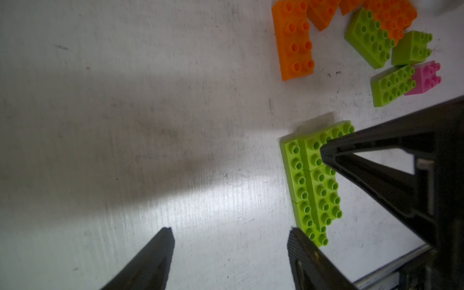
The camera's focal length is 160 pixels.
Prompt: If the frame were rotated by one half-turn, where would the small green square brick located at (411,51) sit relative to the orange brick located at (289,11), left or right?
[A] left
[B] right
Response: A

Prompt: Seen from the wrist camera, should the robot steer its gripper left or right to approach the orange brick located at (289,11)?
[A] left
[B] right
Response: B

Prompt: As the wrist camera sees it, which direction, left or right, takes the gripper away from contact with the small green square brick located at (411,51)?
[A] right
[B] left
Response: B

